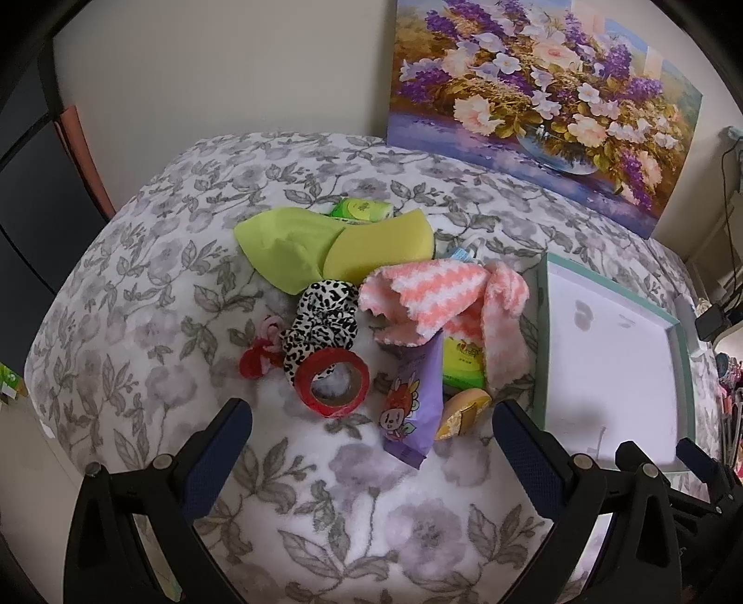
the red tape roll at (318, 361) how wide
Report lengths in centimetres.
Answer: About 5.4 cm.
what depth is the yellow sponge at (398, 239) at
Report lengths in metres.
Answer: Looks like 0.235 m.
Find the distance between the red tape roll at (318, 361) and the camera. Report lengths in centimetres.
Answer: Roughly 20.4 cm from the viewpoint.
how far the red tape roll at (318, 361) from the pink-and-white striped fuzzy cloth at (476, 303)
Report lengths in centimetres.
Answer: Straight line: 12.7 cm.
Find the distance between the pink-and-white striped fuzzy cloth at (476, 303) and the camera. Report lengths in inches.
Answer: Around 8.3 in.
